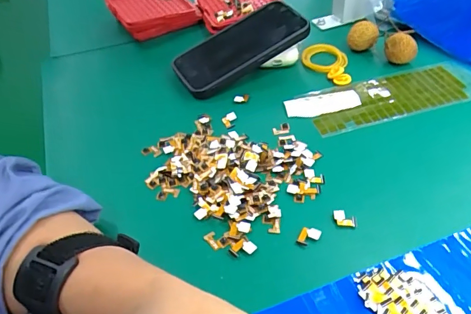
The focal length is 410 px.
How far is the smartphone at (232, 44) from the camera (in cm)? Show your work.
Opposite edges: (182, 84), (300, 14)
Real span across the line of sight ≈ 16.1 cm
Span in pixels = √((300 - 182)² + (84 - 14)²) = 137 px
Depth = focal length · real span / span in pixels = 410 · 16.1 / 137 = 48.2 cm
